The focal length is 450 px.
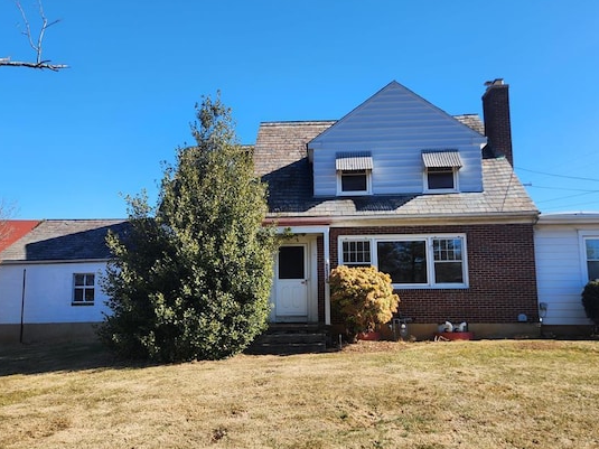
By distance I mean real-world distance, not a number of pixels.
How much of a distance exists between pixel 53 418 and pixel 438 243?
1010cm

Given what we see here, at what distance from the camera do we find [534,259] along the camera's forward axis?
12.4 metres

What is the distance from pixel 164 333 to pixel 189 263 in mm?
1586

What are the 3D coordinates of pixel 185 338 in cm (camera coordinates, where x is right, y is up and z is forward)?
(-239, -239, 946)

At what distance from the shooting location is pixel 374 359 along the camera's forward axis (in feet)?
29.4

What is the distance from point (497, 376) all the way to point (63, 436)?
6290mm

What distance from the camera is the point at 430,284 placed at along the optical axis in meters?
12.6

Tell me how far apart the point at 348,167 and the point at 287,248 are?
3197 mm

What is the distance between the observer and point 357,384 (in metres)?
6.91

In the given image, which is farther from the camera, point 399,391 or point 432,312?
point 432,312

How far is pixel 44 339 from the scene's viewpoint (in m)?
16.6

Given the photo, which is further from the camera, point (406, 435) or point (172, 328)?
point (172, 328)

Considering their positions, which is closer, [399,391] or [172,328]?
[399,391]

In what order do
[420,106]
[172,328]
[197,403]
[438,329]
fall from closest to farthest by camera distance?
[197,403]
[172,328]
[438,329]
[420,106]

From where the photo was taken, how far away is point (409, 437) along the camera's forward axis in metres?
4.78

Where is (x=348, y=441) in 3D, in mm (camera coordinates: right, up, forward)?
(524, -2309, 4711)

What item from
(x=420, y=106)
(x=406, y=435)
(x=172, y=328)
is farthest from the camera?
(x=420, y=106)

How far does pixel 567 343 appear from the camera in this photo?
10.3 m

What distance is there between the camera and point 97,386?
775 cm

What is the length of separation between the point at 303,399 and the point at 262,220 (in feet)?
19.4

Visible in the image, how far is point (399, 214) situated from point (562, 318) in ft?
17.7

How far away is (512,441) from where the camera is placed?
4.54 m

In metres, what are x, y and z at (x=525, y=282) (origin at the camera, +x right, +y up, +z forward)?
(6.29, -1.62, 12.23)
